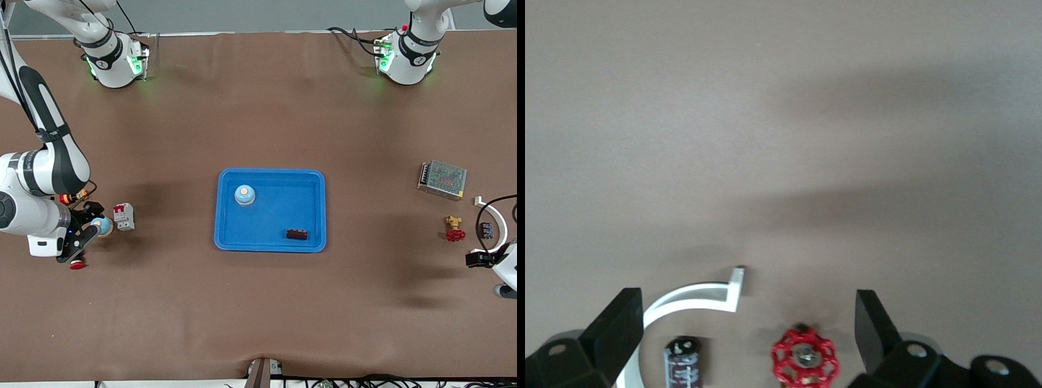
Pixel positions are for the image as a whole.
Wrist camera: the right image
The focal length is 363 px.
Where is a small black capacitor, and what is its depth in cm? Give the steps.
Location: (683, 365)
Edge pixels: (665, 365), (700, 364)
Size in pixels = sqrt((700 - 665)^2 + (365 - 364)^2) = 35 px
True size: about 2.7 cm
Depth = focal length * true size / size in pixels = 363 * 2.7 / 35 = 28.0 cm
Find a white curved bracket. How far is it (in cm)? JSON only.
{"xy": [689, 304], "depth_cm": 27.8}
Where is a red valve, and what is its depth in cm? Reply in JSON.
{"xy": [805, 359], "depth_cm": 26.8}
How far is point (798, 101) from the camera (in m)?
0.27
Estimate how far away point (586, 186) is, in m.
0.30
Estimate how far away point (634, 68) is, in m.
0.28
